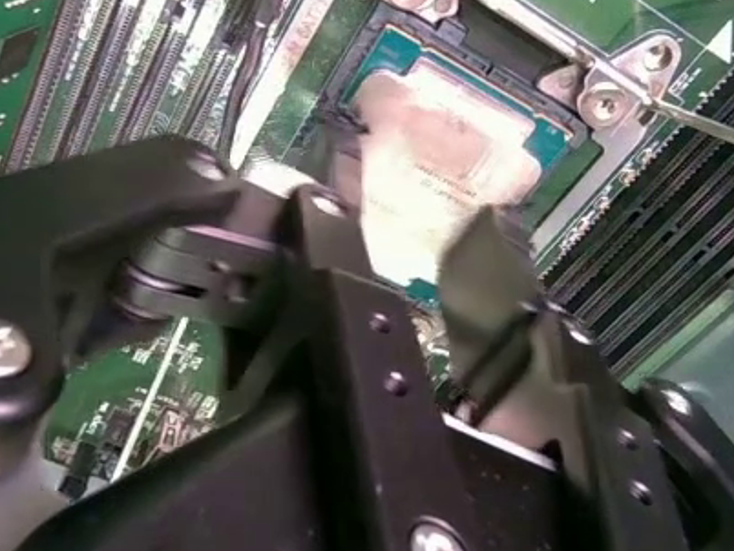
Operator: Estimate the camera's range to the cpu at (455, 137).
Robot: 5.8 inches
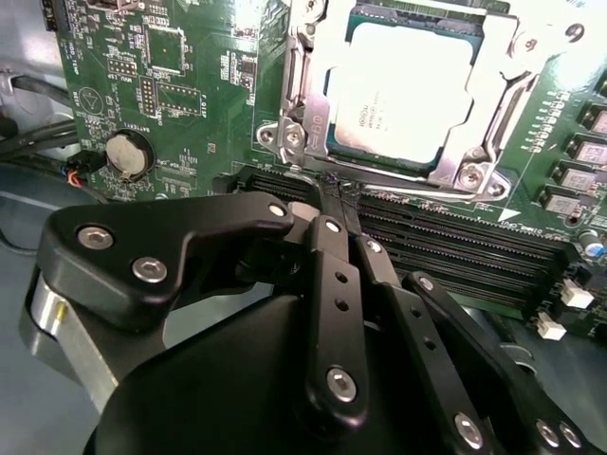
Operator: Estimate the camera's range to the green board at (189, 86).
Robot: 6.1 inches
